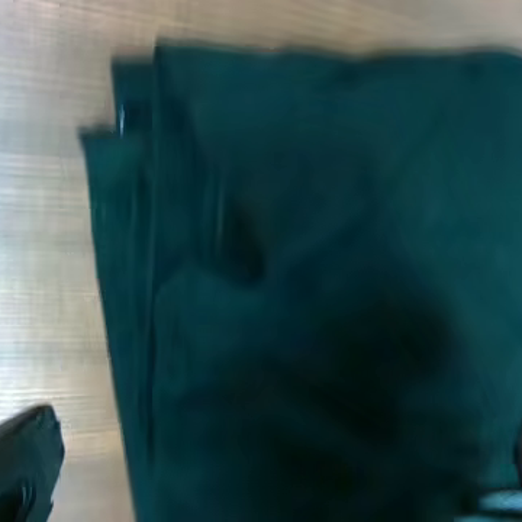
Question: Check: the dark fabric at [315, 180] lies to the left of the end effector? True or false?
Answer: false

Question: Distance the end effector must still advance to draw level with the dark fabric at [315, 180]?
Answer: 7.0 in

